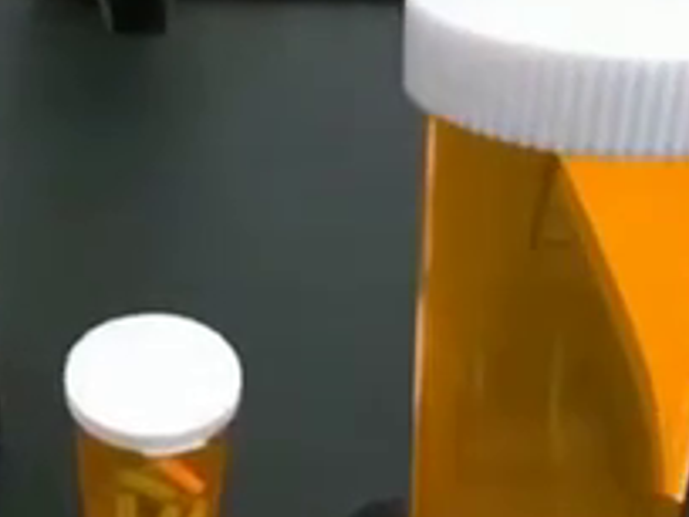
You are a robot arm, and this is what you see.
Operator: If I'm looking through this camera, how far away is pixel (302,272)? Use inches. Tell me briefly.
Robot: The distance between the lens and pixel (302,272) is 17.1 in.
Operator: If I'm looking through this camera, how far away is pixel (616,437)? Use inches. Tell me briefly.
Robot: The distance between the lens and pixel (616,437) is 3.1 in.
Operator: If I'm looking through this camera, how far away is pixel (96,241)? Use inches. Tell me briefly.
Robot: The distance between the lens and pixel (96,241) is 16.9 in.
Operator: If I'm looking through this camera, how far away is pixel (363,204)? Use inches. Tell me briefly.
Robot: The distance between the lens and pixel (363,204) is 18.6 in.
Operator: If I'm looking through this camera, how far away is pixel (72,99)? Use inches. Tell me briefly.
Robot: The distance between the lens and pixel (72,99) is 19.8 in.
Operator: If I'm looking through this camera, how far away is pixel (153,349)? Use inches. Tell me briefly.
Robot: The distance between the lens and pixel (153,349) is 11.6 in.
